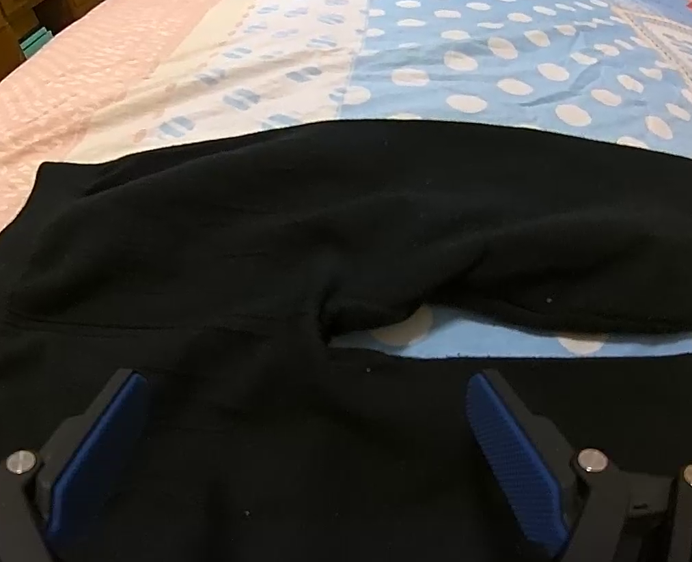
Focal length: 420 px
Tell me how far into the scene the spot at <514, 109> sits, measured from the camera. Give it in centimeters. 27.2cm.
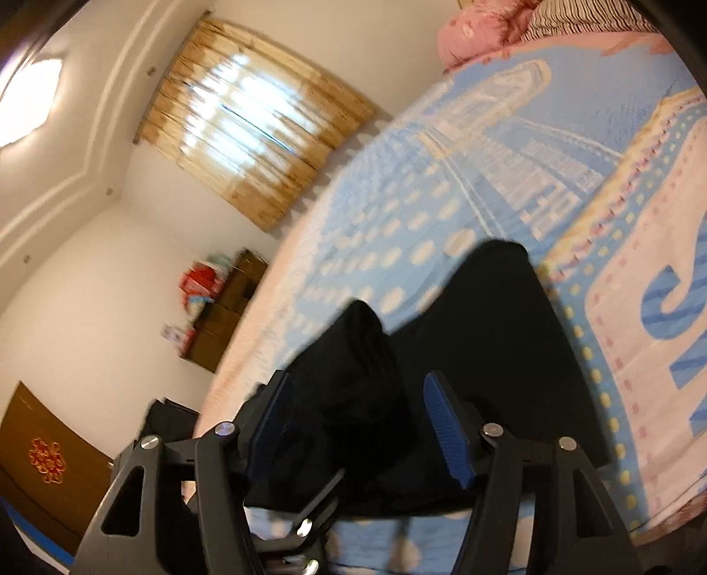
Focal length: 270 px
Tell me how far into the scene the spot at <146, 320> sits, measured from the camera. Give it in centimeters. 194.1cm.
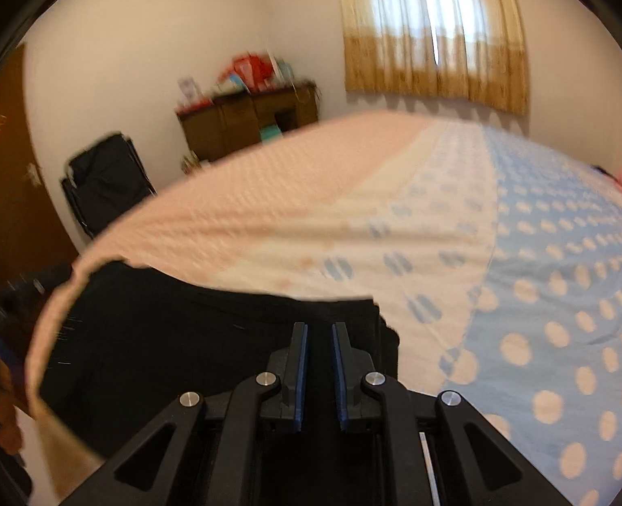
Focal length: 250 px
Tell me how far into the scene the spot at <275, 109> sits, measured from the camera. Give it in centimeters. 168.8cm.
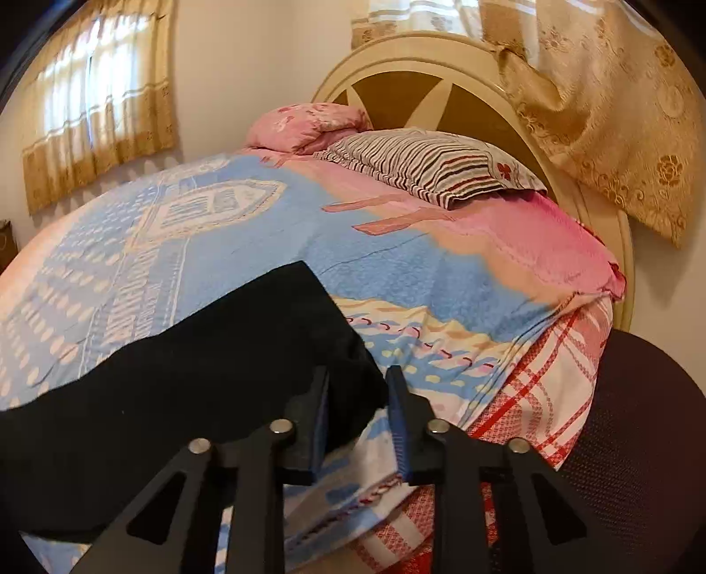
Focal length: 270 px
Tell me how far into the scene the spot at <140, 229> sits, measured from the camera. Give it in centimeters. 39.9cm.
